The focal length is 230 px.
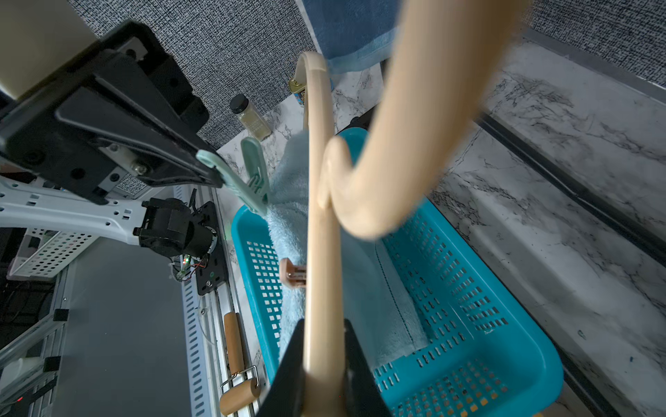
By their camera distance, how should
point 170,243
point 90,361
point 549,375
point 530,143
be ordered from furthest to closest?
point 90,361 → point 170,243 → point 530,143 → point 549,375

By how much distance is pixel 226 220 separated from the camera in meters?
0.542

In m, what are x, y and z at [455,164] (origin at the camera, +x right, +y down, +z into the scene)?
(0.223, -0.061, 0.396)

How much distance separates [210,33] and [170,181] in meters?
0.538

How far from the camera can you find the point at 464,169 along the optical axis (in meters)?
0.386

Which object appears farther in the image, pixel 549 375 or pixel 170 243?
pixel 170 243

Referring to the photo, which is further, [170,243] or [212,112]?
[212,112]

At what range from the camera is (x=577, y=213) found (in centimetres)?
30.9

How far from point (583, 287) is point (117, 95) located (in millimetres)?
473

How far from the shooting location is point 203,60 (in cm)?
55.7

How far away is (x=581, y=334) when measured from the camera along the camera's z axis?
0.265m

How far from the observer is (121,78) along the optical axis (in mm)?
122

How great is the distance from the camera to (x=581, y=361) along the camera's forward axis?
0.258 m

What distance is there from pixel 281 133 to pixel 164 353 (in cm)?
50.4

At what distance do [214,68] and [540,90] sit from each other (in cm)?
67.8

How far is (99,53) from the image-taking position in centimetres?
12.8

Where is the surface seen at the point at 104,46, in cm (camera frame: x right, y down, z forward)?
(-12.4, -8.2, 13.1)

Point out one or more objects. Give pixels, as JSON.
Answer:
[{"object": "mint clothespin", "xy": [254, 155]}]
